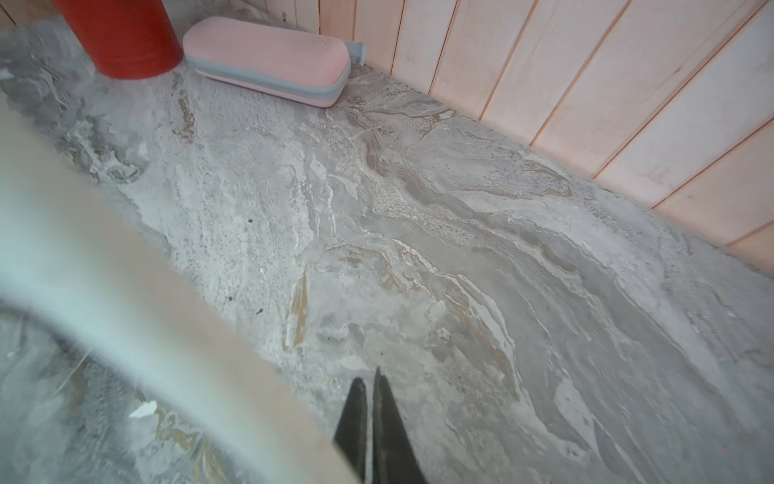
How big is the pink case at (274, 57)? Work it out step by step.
True span ≈ 17.3 cm
Edges: (185, 34), (346, 77)
Apparent span = √((346 - 185)² + (77 - 34)²) = 167 px
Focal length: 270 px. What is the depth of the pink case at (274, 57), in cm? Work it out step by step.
Distance = focal length · true span / apparent span = 270 · 17.3 / 167 = 28.0 cm
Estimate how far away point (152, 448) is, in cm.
14.1
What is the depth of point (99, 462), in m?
0.137
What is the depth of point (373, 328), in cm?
18.4
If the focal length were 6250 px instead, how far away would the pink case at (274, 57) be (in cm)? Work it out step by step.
Distance = focal length · true span / apparent span = 6250 · 17.3 / 167 = 647.5 cm
